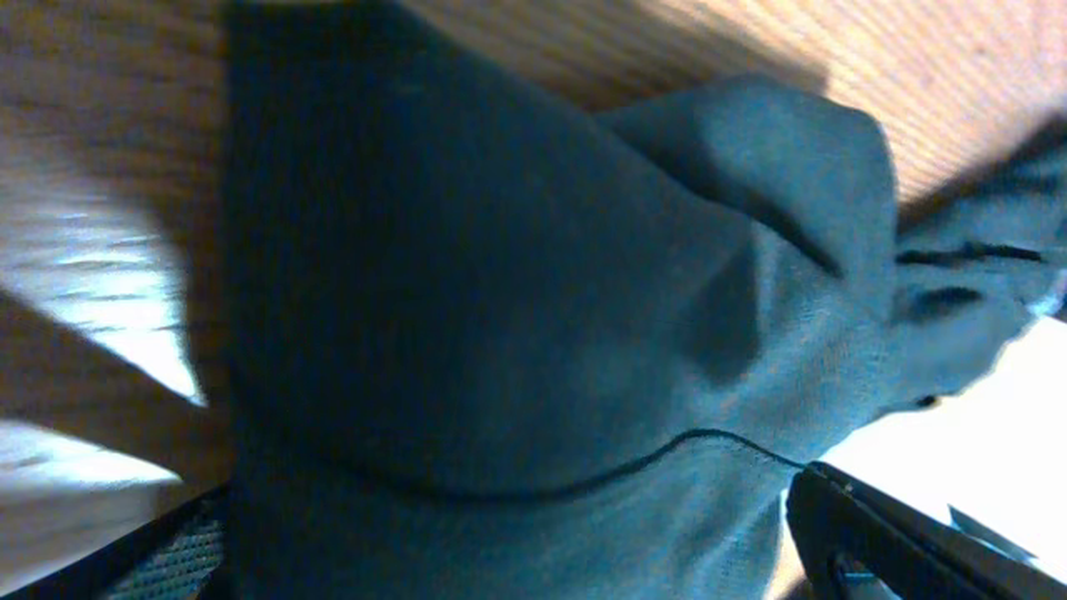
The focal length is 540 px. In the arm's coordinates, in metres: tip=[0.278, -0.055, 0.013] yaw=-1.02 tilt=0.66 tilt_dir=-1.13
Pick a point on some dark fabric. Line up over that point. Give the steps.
Dark fabric: pixel (554, 289)
Spot straight below the gripper: (532, 492)
Gap right in the picture ~ 0.008 m
Gap up in the picture ~ 0.036 m
Picture right, in the arm's axes = (cos(yaw), sin(yaw)) = (cos(-1.02), sin(-1.02)) = (0.523, -0.852)
Picture up, in the arm's axes = (-sin(yaw), cos(yaw)) = (0.852, 0.523)
Move = gap right * picture right + gap up * picture up = 0.008 * (0.523, -0.852) + 0.036 * (0.852, 0.523) = (0.035, 0.012) m
Target = tip + move = (0.278, -0.055) + (0.035, 0.012) = (0.313, -0.043) m
Distance to move = sqrt(0.035**2 + 0.012**2) = 0.037 m
Lined up before moving (within 0.02 m)? 0.037 >= 0.02, so no
